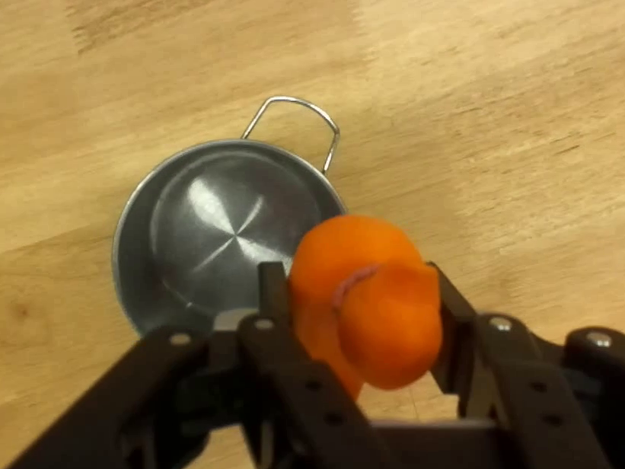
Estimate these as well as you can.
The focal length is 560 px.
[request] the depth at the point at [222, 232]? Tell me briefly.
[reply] The range from the camera to the point at [222, 232] is 26.7 cm.
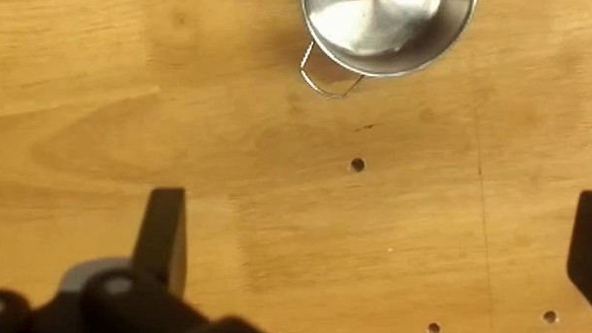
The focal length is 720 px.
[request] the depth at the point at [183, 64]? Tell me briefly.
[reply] The range from the camera to the point at [183, 64] is 46.6 cm.
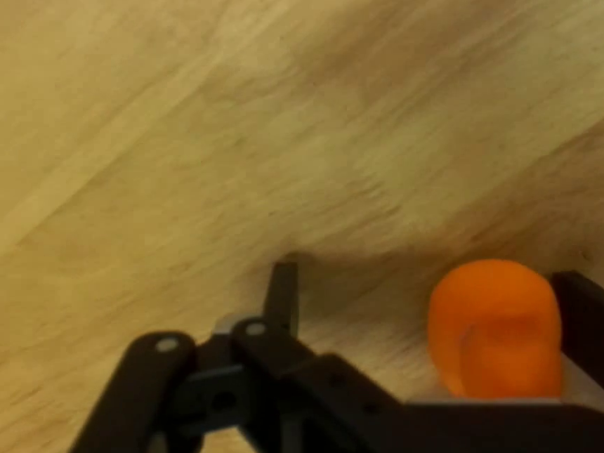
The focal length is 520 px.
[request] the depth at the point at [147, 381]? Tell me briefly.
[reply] The range from the camera to the point at [147, 381] is 9.9 cm.
